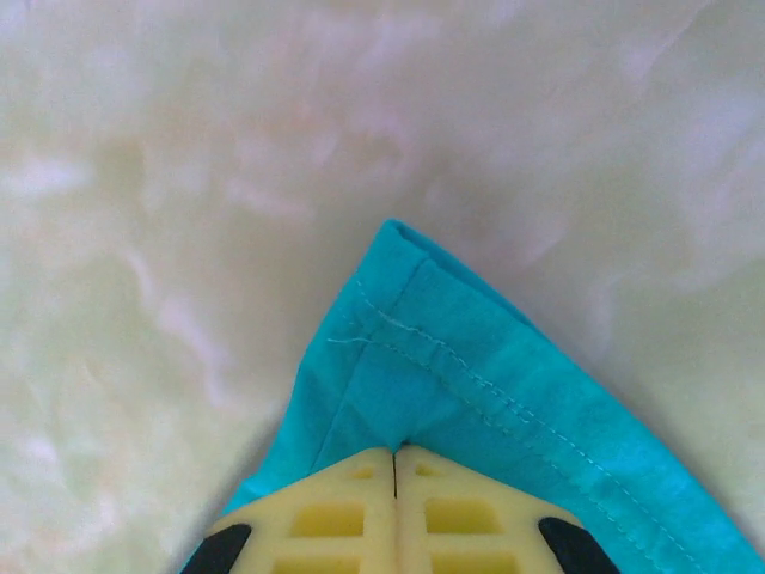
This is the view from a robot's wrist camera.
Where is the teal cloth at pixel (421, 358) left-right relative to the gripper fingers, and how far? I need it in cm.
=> 0.5 cm right.
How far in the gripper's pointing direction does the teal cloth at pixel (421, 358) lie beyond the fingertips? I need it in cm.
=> Still 1.1 cm.
